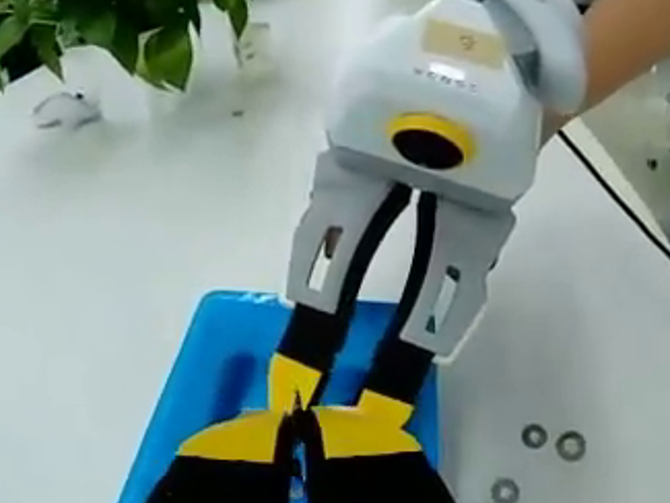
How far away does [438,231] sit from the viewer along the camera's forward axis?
167mm

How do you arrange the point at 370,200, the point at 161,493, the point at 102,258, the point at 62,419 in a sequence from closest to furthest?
1. the point at 161,493
2. the point at 370,200
3. the point at 62,419
4. the point at 102,258

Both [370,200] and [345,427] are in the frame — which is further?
[370,200]

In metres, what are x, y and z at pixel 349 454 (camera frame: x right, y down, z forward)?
(0.004, 0.044, 0.088)

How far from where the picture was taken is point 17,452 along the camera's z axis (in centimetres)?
18.6

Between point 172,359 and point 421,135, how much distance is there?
0.208m

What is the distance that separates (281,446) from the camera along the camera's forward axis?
0.318 feet

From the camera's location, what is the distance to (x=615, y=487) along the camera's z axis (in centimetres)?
17.8

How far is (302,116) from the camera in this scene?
53.1 cm

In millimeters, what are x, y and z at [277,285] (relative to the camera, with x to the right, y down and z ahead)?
(-40, 24, 304)

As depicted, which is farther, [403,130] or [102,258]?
[102,258]

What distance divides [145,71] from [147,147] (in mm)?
93

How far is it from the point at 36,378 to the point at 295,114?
43.0 cm

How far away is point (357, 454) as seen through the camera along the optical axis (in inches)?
3.45

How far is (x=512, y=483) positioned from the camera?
0.191m

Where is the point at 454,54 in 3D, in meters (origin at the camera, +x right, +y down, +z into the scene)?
(0.035, -0.055, 0.112)

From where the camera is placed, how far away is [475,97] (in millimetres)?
110

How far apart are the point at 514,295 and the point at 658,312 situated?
130 millimetres

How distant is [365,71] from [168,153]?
1.314 feet

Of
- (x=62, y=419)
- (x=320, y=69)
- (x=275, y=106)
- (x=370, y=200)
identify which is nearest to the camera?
(x=370, y=200)

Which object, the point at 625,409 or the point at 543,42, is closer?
the point at 543,42

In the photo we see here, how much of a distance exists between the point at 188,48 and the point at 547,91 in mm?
414

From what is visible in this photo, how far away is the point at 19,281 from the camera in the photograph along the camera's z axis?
295 millimetres
